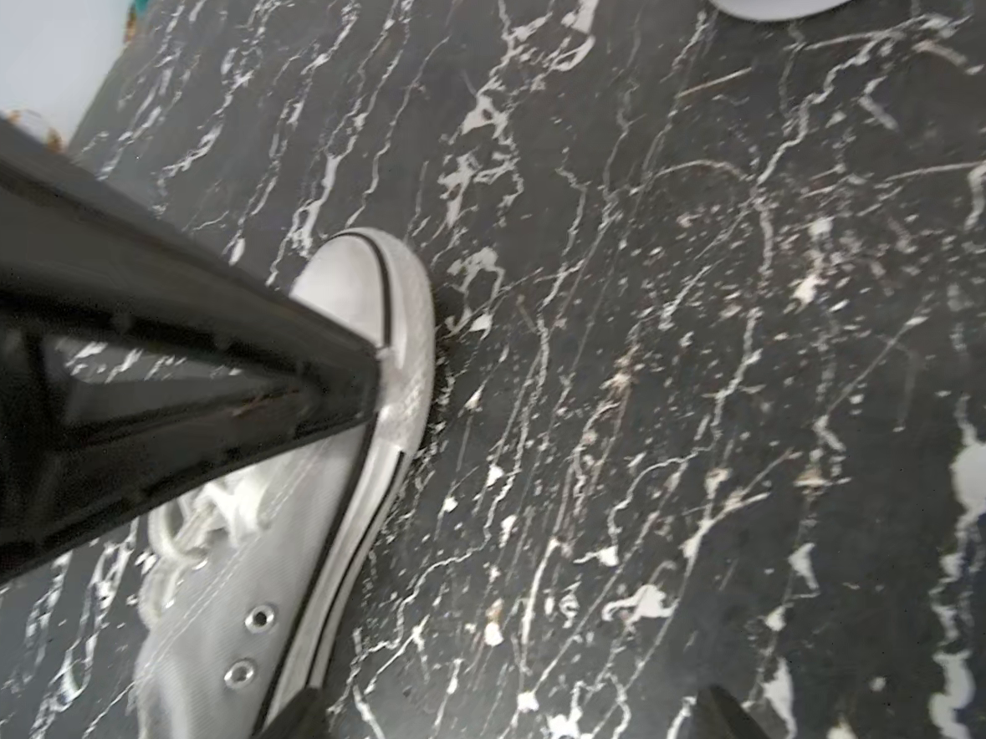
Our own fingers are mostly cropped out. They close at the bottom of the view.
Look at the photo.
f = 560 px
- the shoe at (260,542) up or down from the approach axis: down
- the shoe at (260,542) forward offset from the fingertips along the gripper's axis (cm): 9
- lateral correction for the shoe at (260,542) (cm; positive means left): 10
